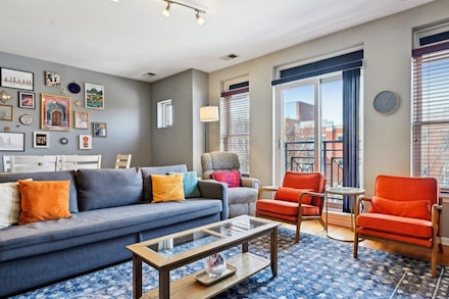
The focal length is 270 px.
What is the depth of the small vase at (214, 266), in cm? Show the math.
Edges: (216, 253), (216, 277)
Real span ~ 16.8 cm
Span in the image = 277 - 253 = 24 px
Depth = focal length * real span / span in the image = 270 * 16.8 / 24 = 189.0 cm
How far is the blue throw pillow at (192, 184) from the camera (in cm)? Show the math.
Edges: (189, 171), (192, 197)
Real span ~ 36.1 cm
Span in the image = sqrt((192 - 189)**2 + (197 - 171)**2) = 26 px
Depth = focal length * real span / span in the image = 270 * 36.1 / 26 = 374.9 cm
